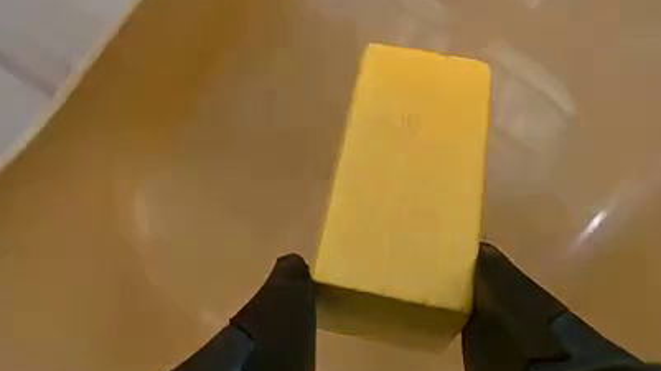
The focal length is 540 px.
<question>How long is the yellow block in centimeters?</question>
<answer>around 6.2 centimeters</answer>
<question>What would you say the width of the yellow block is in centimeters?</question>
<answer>around 2.9 centimeters</answer>
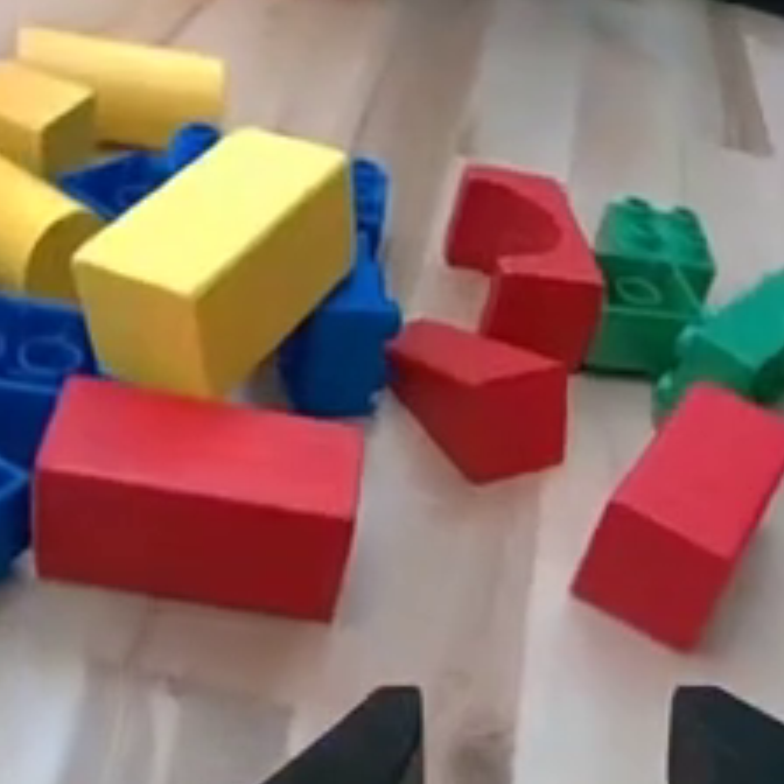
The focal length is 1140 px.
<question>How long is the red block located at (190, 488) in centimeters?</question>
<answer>around 5.8 centimeters</answer>
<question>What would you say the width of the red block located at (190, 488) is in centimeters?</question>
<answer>around 3.8 centimeters</answer>
